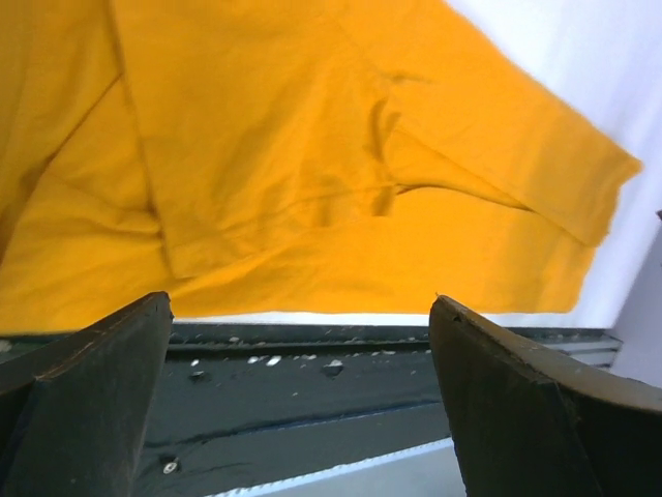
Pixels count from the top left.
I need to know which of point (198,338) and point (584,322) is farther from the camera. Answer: point (584,322)
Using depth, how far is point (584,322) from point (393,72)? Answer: roughly 0.545 meters
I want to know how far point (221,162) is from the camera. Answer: roughly 0.244 meters
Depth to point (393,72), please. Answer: roughly 0.299 meters
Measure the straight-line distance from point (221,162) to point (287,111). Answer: roughly 0.050 meters
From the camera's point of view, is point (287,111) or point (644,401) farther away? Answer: point (287,111)
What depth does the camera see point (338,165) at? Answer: roughly 0.296 meters
